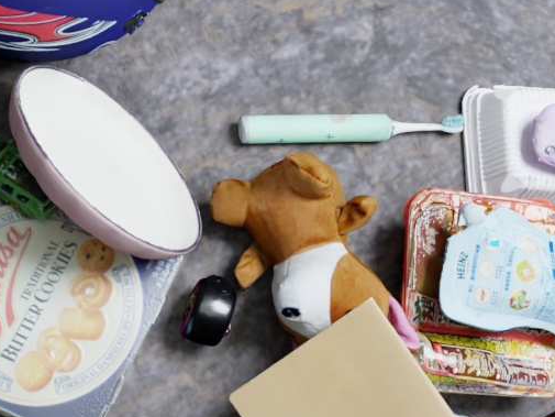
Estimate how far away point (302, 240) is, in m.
0.80
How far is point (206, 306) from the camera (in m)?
0.84
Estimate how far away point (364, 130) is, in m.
0.94
